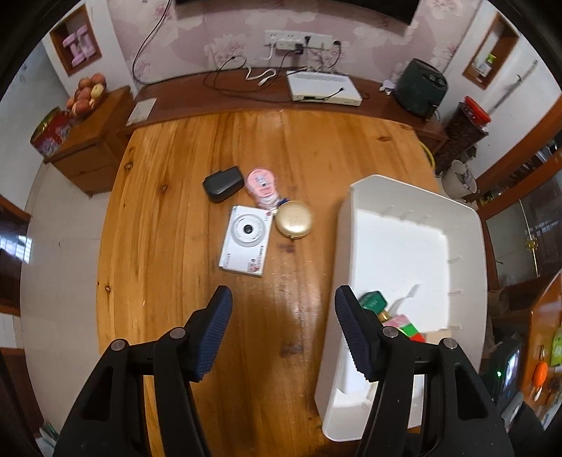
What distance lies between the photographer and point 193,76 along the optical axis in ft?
2.84

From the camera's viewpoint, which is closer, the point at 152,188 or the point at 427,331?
the point at 427,331

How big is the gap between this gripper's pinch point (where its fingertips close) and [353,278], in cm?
10.0

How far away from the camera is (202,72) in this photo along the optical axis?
2.873ft

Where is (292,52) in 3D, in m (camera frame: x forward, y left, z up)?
(0.812, -0.054, 0.936)

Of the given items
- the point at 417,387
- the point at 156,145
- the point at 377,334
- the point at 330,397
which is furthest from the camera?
the point at 156,145

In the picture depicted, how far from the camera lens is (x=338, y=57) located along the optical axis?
0.83 metres

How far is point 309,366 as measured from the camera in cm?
24.7

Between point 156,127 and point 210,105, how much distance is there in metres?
0.53

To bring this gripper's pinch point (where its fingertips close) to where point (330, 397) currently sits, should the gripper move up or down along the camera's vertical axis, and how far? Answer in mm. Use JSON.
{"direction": "down", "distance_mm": 124}

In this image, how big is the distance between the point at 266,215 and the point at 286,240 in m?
0.04

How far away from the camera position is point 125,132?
29.11 inches

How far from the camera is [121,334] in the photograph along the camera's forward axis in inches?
9.18

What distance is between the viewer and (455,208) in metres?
0.26

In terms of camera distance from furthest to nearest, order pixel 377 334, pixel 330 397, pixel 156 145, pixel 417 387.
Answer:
pixel 156 145 → pixel 417 387 → pixel 330 397 → pixel 377 334

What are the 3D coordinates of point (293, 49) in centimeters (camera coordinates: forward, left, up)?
(76.0, -5.4, 90.0)

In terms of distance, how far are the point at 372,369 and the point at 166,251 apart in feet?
0.99

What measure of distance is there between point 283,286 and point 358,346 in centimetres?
21.6

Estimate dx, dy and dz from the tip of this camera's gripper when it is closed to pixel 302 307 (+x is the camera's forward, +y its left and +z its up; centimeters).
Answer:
(14.2, -2.7, -6.0)

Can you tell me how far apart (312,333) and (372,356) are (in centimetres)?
22.3

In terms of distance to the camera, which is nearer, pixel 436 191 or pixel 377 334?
pixel 377 334

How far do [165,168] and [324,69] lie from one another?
108.0 cm

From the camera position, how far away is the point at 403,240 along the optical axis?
312mm

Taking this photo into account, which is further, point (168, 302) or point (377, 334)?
point (168, 302)

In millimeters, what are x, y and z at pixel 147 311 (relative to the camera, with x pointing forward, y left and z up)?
(251, 191, -109)

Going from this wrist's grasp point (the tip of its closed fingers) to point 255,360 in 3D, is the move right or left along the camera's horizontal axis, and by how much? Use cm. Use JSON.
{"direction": "left", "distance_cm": 3.4}

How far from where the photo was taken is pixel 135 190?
311 millimetres
